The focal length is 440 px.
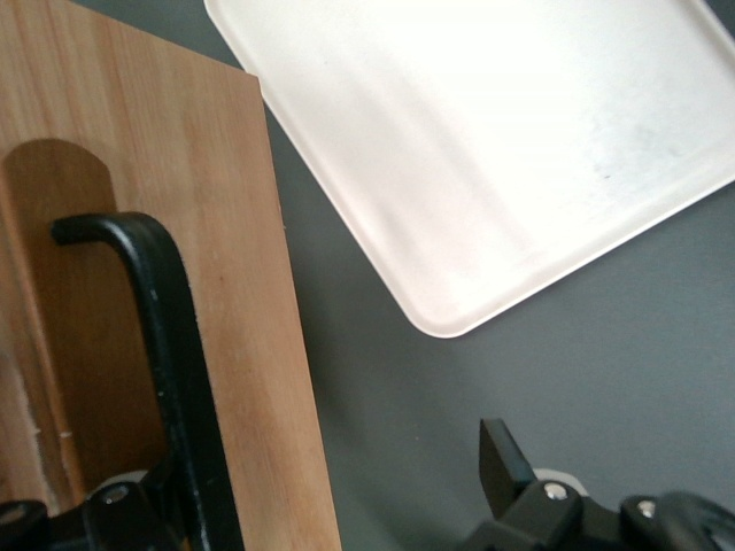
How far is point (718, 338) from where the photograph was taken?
29.1 cm

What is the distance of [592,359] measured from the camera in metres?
0.33

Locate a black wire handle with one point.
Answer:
[173, 343]

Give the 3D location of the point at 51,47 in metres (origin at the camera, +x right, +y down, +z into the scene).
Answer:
(-0.097, -0.069, 0.132)

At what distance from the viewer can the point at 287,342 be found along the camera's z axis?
21.8cm

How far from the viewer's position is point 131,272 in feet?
0.36

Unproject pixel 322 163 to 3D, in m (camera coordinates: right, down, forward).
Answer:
(-0.043, -0.097, 0.381)

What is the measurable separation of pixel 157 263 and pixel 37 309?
0.121 feet

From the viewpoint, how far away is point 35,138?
12.4 cm

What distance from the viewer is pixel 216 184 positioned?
188 millimetres

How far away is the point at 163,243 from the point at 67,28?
8.1 cm

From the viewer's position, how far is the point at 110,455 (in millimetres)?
131

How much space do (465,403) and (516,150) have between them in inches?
8.18

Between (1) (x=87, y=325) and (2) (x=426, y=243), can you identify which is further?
(2) (x=426, y=243)

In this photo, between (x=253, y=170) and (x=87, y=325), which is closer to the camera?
(x=87, y=325)

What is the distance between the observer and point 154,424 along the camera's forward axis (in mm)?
145

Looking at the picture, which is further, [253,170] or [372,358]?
[372,358]

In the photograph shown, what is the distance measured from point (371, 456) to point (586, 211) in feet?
0.95
